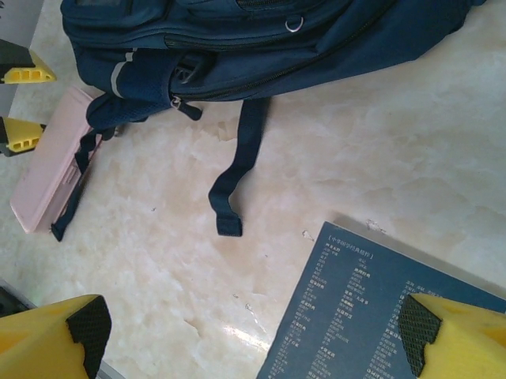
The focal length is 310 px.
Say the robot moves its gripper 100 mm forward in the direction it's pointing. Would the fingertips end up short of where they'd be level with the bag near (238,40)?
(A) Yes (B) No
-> A
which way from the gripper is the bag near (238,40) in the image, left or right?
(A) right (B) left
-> B
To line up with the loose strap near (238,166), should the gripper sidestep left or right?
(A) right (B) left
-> B
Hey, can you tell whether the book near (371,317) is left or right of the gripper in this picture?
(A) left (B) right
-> B
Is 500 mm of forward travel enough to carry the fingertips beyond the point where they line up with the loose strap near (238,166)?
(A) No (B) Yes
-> B
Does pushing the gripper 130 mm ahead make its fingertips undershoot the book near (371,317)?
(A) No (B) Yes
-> A
